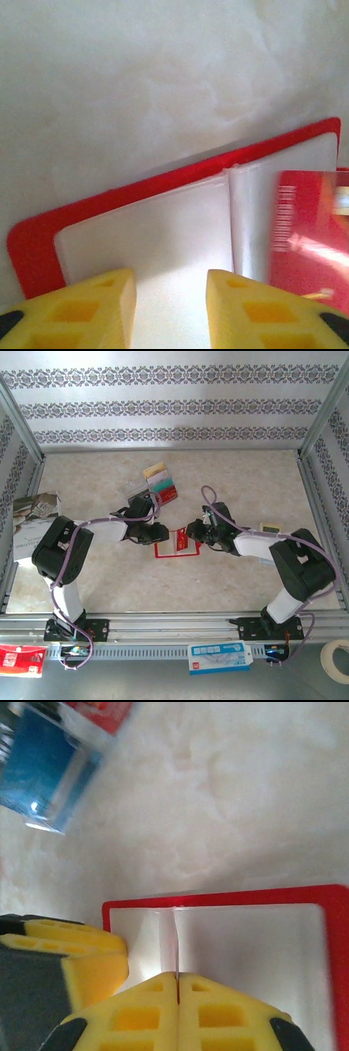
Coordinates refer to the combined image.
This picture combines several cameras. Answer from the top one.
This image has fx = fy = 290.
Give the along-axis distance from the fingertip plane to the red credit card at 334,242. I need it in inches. 0.6 in
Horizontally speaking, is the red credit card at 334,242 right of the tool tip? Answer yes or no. yes
